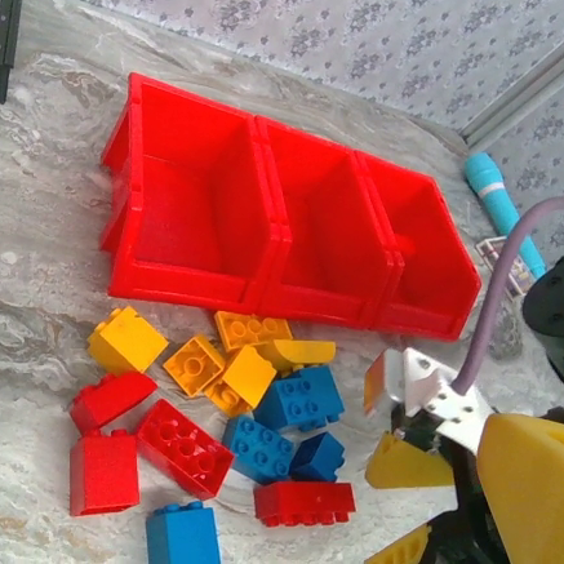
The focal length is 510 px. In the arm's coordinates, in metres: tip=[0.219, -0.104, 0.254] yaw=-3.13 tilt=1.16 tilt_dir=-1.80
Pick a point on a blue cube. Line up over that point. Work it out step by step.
Blue cube: pixel (319, 454)
Going straight down, the gripper lands: below the image
Error right in the image: about 0.193 m
Error up in the image: about 0.078 m
Image right, in the arm's axes = (cos(yaw), sin(yaw)) = (cos(-3.13), sin(-3.13)) = (-1.000, -0.012)
Image up, in the arm's axes = (-sin(yaw), cos(yaw)) = (0.012, -1.000)
Move = error right * image right + error up * image up = 0.193 * (-1.000, -0.012) + 0.078 * (0.012, -1.000) = (-0.192, -0.080) m
Target = tip + move = (0.219, -0.104) + (-0.192, -0.080) = (0.027, -0.184) m
Length of the move = sqrt((-0.192)^2 + (-0.080)^2) = 0.208 m
Already lined up (within 0.02 m)? 0.208 >= 0.02, so no
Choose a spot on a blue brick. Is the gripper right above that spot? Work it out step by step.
Blue brick: pixel (181, 532)
Going straight down, the gripper lands: below the image
Error right in the image: about 0.088 m
Error up in the image: about 0.020 m
Image right, in the arm's axes = (cos(yaw), sin(yaw)) = (cos(-3.13), sin(-3.13)) = (-1.000, -0.012)
Image up, in the arm's axes = (-sin(yaw), cos(yaw)) = (0.012, -1.000)
Move = error right * image right + error up * image up = 0.088 * (-1.000, -0.012) + 0.020 * (0.012, -1.000) = (-0.088, -0.021) m
Target = tip + move = (0.219, -0.104) + (-0.088, -0.021) = (0.131, -0.125) m
Length of the move = sqrt((-0.088)^2 + (-0.021)^2) = 0.090 m
Lined up (within 0.02 m)? 0.090 >= 0.02, so no
